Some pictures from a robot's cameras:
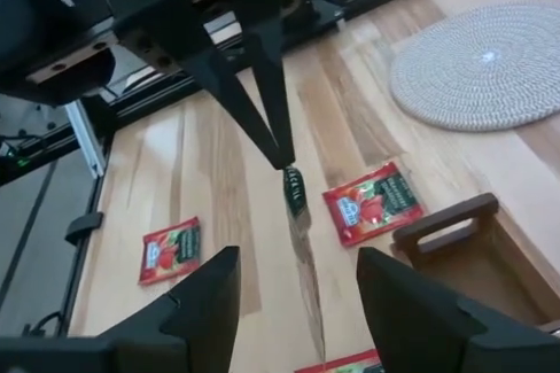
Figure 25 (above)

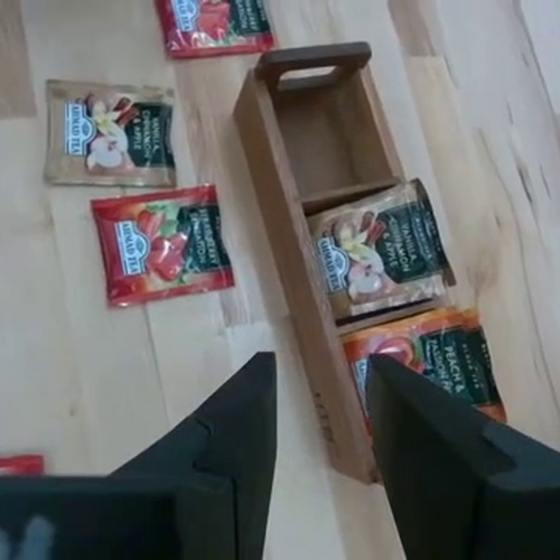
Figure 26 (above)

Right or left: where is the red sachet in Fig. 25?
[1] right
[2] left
[1] right
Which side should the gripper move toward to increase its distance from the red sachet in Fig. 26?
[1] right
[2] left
[1] right
